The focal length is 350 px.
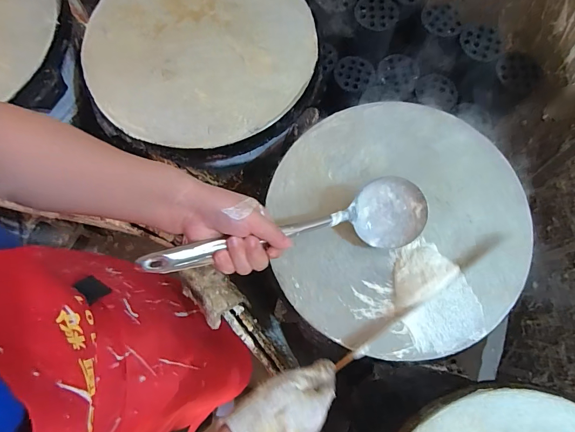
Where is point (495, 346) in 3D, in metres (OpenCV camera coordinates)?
(0.772, 0.485, 1.260)

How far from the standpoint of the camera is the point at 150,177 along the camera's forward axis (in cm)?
32.7

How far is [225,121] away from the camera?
1.860ft

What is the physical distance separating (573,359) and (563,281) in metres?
0.232

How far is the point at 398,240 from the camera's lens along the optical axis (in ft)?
1.518

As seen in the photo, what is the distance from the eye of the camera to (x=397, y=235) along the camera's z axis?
463 mm

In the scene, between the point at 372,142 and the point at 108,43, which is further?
the point at 108,43

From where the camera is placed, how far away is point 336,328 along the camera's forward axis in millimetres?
473

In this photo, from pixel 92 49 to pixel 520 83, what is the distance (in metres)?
0.872

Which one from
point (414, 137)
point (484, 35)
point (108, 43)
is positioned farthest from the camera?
point (484, 35)

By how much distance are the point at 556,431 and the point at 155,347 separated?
1.722ft

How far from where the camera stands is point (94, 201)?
0.337 m

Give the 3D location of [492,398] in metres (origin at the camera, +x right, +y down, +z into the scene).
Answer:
(0.262, 0.233, 0.430)

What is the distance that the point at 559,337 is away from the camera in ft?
3.051

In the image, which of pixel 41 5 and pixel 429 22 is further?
pixel 429 22

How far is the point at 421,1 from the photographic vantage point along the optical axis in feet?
2.755

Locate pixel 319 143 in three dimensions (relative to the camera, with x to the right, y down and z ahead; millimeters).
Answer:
(51, -110, 551)

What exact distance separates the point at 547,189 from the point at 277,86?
110.6 centimetres

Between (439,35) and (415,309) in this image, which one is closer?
(415,309)

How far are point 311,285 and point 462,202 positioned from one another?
0.826 feet

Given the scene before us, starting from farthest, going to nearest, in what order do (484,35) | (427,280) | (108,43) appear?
(484,35)
(108,43)
(427,280)

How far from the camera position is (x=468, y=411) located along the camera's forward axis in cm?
42.3

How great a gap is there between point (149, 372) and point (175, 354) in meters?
0.076
